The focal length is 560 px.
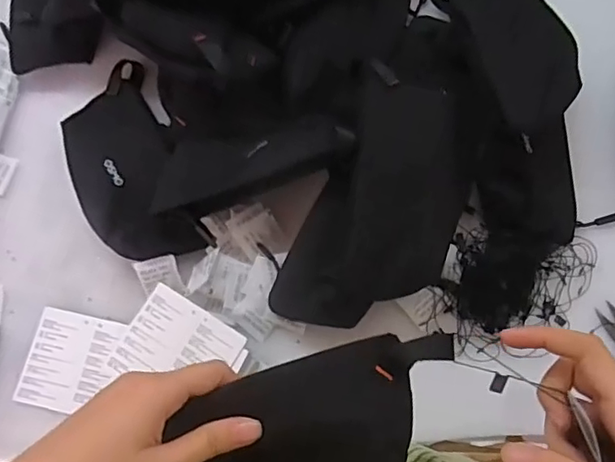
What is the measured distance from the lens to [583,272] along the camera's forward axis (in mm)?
498

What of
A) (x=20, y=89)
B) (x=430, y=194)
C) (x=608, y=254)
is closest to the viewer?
(x=430, y=194)

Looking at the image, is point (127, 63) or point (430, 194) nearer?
point (430, 194)

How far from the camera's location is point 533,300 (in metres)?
0.497

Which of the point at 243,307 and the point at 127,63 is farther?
the point at 127,63

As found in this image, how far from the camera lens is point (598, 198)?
1.679 feet

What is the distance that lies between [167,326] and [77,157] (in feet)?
0.623

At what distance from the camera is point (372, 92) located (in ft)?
1.550

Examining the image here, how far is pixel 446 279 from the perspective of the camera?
1.692ft

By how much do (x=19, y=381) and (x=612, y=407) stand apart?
1.747 ft

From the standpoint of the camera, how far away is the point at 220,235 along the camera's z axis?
56.6 cm

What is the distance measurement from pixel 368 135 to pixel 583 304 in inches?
10.13

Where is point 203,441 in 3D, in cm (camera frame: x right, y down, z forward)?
(-5.5, 11.4, 31.2)

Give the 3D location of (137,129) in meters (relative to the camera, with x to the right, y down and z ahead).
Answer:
(-0.162, -0.098, 0.589)

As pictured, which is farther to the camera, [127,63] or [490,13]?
[127,63]

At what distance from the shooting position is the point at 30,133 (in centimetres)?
63.0

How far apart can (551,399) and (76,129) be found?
50.9 centimetres

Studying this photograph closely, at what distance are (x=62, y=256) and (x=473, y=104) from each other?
0.419 m

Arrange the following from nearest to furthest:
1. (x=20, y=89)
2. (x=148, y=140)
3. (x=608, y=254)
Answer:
(x=608, y=254)
(x=148, y=140)
(x=20, y=89)

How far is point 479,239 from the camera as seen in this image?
0.520 metres

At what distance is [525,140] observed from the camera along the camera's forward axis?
50.5cm

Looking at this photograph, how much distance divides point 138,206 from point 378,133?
0.793 ft

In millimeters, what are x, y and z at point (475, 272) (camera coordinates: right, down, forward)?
(160, 40, 512)
